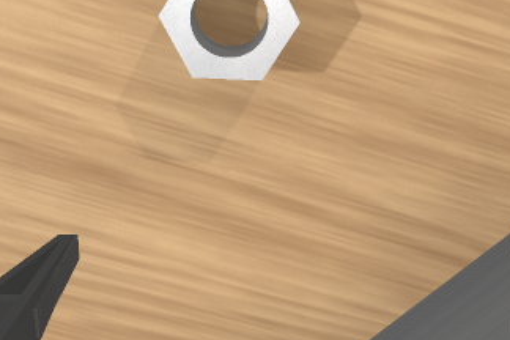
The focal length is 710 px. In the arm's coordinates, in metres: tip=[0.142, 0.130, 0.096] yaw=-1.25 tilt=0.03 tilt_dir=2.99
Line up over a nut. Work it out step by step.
Nut: at (211, 52)
Where the gripper would land: (278, 96)
Offset right in the picture ≈ -0.022 m
Offset up in the picture ≈ 0.019 m
Picture right, in the arm's axes = (cos(yaw), sin(yaw)) = (cos(-1.25), sin(-1.25)) = (0.315, -0.949)
Picture up, in the arm's axes = (-sin(yaw), cos(yaw)) = (0.949, 0.315)
Move = offset right * picture right + offset up * picture up = -0.022 * (0.315, -0.949) + 0.019 * (0.949, 0.315) = (0.011, 0.027) m
Goal = tip + move = (0.142, 0.130) + (0.011, 0.027) = (0.153, 0.157) m
Length of the move = sqrt(0.011^2 + 0.027^2) = 0.029 m
Lined up before the move (within 0.02 m)? 0.029 >= 0.02, so no
